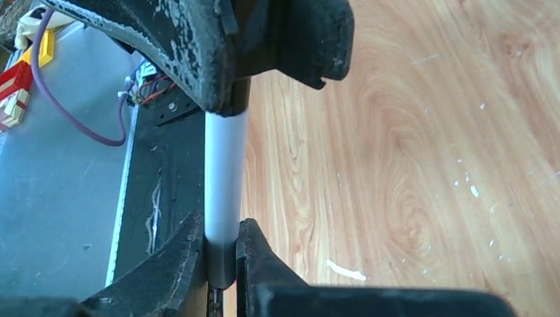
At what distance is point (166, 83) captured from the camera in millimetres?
543

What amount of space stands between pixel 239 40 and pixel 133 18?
0.108ft

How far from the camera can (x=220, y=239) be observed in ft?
0.368

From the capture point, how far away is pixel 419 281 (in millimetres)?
294

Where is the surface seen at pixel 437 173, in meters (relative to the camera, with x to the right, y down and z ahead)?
(0.116, 0.012, 0.326)

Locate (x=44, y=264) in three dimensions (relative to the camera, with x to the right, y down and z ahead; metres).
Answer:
(-0.295, 0.132, 0.501)

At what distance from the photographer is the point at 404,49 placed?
398 millimetres

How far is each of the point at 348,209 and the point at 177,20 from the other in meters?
0.293

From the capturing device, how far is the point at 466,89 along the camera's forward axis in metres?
0.348

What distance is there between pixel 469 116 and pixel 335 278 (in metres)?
0.159

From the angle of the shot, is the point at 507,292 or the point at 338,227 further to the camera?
the point at 338,227

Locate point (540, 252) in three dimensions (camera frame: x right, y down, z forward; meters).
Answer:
(0.158, 0.057, 0.271)

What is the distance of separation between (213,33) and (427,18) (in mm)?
382

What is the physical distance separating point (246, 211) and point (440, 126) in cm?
18.0

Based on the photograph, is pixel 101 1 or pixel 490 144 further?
pixel 490 144

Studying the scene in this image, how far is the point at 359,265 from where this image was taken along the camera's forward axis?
31.9 cm

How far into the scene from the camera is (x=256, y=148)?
0.426 m

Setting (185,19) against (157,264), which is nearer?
(185,19)

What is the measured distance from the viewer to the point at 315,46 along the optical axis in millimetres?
70

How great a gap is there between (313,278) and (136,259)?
0.200m

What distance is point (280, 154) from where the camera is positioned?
1.337 feet

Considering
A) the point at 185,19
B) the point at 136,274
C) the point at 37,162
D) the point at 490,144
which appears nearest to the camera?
the point at 185,19

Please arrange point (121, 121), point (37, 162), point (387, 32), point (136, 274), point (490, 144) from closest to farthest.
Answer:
point (136, 274) → point (490, 144) → point (387, 32) → point (121, 121) → point (37, 162)
